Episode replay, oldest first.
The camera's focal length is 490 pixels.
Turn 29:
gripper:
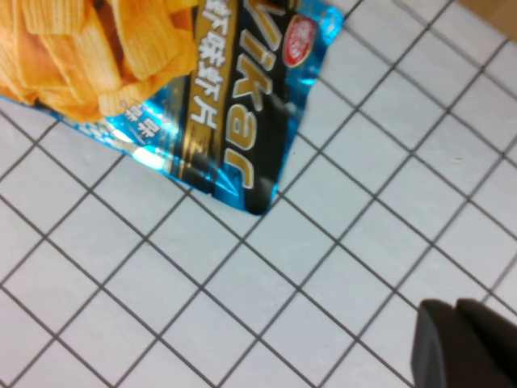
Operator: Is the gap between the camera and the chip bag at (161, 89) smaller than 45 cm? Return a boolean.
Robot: True
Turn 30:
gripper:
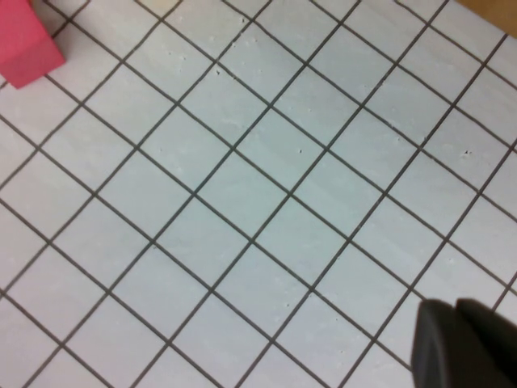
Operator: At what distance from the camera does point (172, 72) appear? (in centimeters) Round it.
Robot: 33 cm
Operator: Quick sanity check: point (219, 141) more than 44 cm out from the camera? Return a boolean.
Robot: False
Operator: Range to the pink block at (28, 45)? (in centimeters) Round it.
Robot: 29 cm
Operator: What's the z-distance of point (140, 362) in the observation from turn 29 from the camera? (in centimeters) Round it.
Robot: 30 cm
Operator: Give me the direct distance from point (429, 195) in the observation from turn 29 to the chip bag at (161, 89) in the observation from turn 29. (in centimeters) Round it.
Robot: 19 cm
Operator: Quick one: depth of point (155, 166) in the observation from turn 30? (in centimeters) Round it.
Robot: 32 cm
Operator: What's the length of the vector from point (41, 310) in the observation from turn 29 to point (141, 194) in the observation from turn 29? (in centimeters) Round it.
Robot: 9 cm
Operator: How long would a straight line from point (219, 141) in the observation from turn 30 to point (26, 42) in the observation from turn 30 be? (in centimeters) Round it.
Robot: 13 cm
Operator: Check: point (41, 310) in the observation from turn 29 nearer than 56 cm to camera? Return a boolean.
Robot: True
